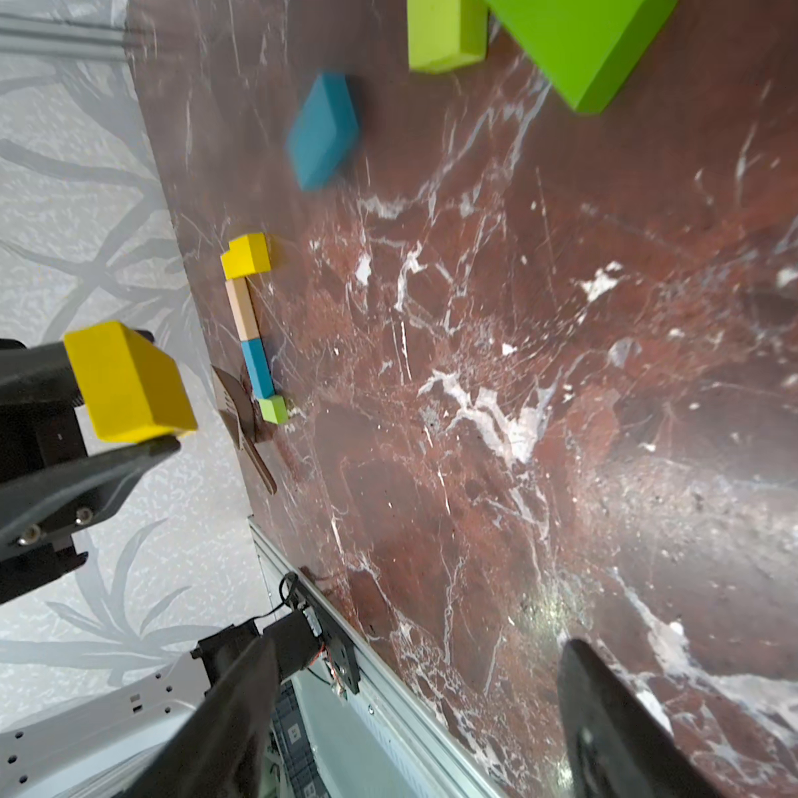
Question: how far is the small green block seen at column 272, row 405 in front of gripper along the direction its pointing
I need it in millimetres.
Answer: 352 millimetres

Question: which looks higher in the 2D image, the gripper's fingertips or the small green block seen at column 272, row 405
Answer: The small green block seen at column 272, row 405

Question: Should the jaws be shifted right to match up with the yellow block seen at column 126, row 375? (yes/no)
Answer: No

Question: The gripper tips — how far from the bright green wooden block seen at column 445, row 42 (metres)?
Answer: 0.183 metres

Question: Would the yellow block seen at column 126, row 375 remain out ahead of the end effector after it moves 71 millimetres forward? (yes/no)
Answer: No

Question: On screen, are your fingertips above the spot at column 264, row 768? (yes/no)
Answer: Yes

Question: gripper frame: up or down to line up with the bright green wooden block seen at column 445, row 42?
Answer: Up

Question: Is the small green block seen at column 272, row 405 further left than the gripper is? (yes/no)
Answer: Yes

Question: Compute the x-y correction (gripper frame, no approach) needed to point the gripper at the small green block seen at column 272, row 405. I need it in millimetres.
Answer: Left: 152 millimetres, down: 125 millimetres

